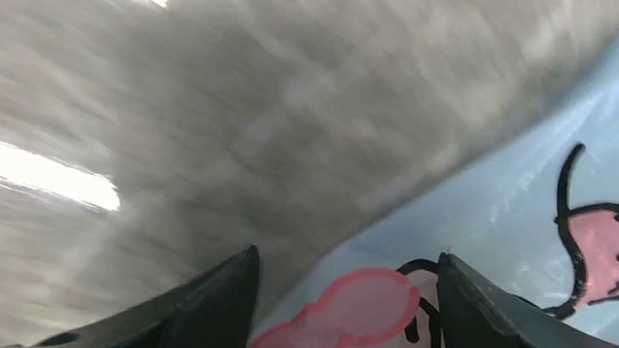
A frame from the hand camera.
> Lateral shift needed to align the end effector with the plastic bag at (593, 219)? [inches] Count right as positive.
3.7
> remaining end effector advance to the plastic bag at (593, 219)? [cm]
2.7
